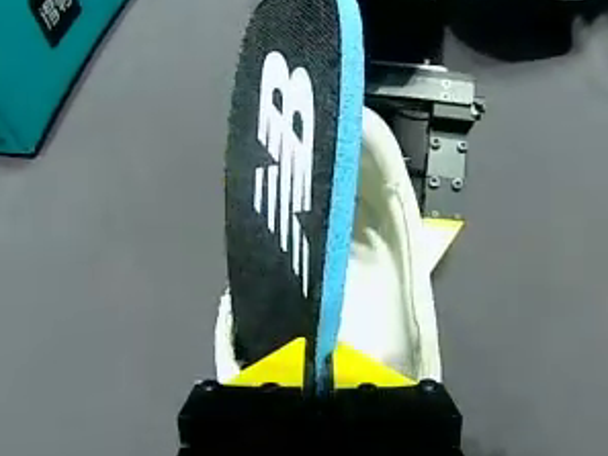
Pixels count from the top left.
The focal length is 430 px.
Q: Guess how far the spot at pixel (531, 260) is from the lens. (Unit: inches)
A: Around 9.6 in.
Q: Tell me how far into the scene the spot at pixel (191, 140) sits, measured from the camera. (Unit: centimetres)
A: Around 30.3 cm.
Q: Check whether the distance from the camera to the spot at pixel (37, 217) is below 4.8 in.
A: Nope.
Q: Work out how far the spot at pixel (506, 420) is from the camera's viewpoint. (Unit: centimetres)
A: Around 20.5 cm.
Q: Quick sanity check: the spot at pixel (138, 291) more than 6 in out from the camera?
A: Yep.
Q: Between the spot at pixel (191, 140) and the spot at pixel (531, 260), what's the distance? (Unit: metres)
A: Around 0.246 m.
